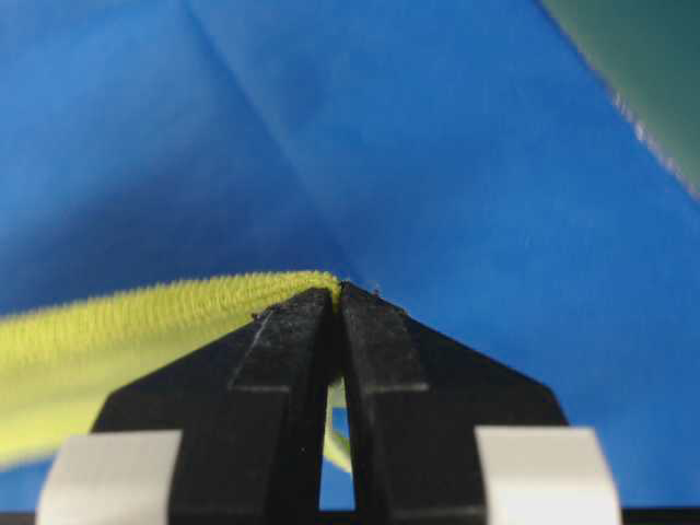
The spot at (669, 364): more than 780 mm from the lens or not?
no
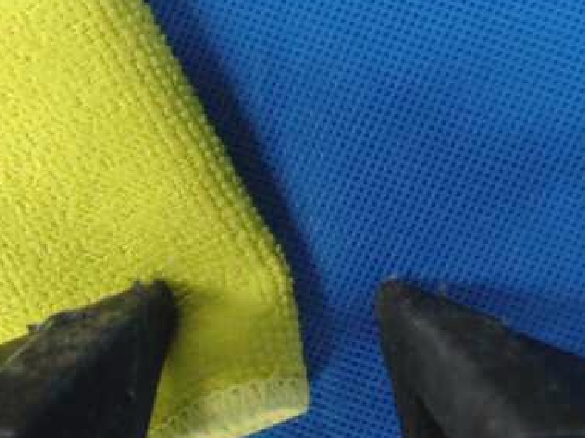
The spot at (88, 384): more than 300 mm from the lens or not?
no
